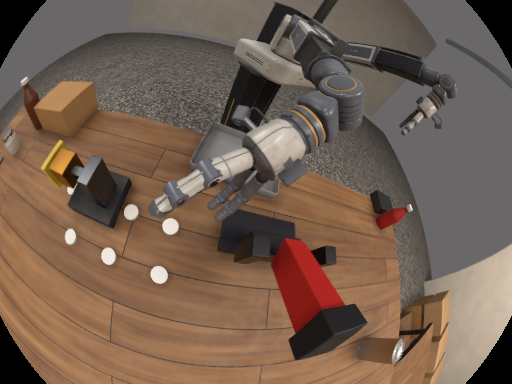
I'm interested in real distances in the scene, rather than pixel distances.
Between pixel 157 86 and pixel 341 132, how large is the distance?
329.0 cm

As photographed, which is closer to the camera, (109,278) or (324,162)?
(109,278)

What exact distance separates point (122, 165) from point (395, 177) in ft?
16.426

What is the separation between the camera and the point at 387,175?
313.7cm

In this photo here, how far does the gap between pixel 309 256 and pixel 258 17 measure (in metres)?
5.884

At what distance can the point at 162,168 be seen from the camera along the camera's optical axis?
389 millimetres

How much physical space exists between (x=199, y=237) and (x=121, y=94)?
234.7cm

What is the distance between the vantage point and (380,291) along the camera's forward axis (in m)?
0.464

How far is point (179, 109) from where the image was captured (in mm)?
1659

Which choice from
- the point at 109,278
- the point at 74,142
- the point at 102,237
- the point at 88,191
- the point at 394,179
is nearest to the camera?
the point at 88,191

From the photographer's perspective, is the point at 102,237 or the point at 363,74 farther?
the point at 363,74

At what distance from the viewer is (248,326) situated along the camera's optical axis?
11.41 inches

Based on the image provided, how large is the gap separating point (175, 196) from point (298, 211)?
0.411 m

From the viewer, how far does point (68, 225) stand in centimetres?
21.9

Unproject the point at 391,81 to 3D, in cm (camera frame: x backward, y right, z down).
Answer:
(-389.3, 492.6, -401.7)

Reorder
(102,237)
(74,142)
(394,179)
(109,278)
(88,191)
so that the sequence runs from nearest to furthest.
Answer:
(88,191) → (109,278) → (102,237) → (74,142) → (394,179)

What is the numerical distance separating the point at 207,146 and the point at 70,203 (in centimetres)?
40.5

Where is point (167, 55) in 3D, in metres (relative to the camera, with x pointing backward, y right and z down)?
(-2.251, -1.713, -2.642)

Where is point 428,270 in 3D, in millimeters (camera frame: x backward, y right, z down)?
(-2374, 4320, 1966)

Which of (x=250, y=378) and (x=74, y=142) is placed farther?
(x=74, y=142)

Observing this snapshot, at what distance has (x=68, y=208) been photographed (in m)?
0.232

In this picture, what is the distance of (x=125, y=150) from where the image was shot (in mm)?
365

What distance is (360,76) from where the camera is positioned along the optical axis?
4178 mm
